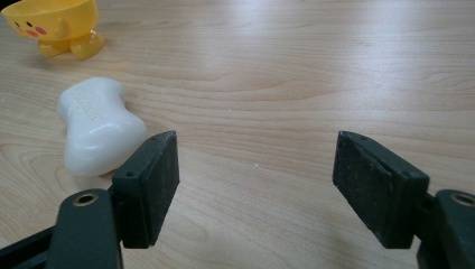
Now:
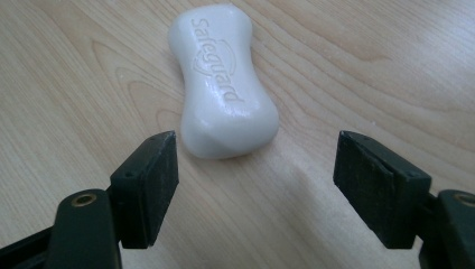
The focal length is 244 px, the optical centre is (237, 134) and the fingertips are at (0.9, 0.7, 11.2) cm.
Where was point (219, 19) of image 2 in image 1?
[89, 84]
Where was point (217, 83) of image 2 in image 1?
[87, 115]
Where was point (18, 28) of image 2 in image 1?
out of view
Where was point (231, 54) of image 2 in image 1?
[98, 98]
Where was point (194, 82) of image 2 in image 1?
[71, 122]
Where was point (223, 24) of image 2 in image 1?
[93, 86]
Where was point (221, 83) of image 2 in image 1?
[90, 114]
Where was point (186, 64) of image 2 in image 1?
[66, 116]
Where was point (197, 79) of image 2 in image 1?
[73, 119]
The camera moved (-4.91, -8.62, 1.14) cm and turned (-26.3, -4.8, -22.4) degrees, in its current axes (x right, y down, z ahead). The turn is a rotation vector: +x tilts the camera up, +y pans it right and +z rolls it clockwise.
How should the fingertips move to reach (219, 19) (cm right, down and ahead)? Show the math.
Same point in image 1: (89, 84)
Lens distortion: small
With the camera's turn undone = (89, 84) rotated by (26.3, 4.8, 22.4) degrees = (138, -116)
Disparity in y = -116 − 19 = -135 px
Pixels from centre = -116 − 134 = -250 px
Depth = (focal length × move down − pixels from centre × move ahead) / disparity = (244 × (-8.62) − (-250) × 1.14) / (-135) = (-2103.28 − (-285)) / (-135) = -1818.28 / (-135) = 13.5 cm
Right of the camera = (x − centre x) × depth / focal length = (219 − 237) × 13.5 / 244 = -1.0 cm
Down from the camera = (y − centre y) × depth / focal length = (19 − 134) × 13.5 / 244 = -6.4 cm
Offset = (right, down, depth) − fingertips = (-1.0, -6.4, 13.5) − (0.9, 0.7, 11.2) = (-1.9, -7.1, 2.3) cm
Between the fingers? no
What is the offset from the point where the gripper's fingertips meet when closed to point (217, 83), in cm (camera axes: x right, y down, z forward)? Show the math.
Same point in image 1: (87, 115)
Lens distortion: small
With the camera's turn undone = (87, 115) rotated by (26.3, 4.8, 22.4) degrees = (130, -71)
Disparity in y = -71 − 83 = -154 px
Pixels from centre = -71 − 134 = -205 px
Depth = (focal length × move down − pixels from centre × move ahead) / disparity = (244 × (-8.62) − (-205) × 1.14) / (-154) = (-2103.28 − (-233.7)) / (-154) = -1869.58 / (-154) = 12.1 cm
Right of the camera = (x − centre x) × depth / focal length = (217 − 237) × 12.1 / 244 = -1.0 cm
Down from the camera = (y − centre y) × depth / focal length = (83 − 134) × 12.1 / 244 = -2.5 cm
Offset = (right, down, depth) − fingertips = (-1.0, -2.5, 12.1) − (0.9, 0.7, 11.2) = (-1.9, -3.2, 0.9) cm
Between the fingers? no
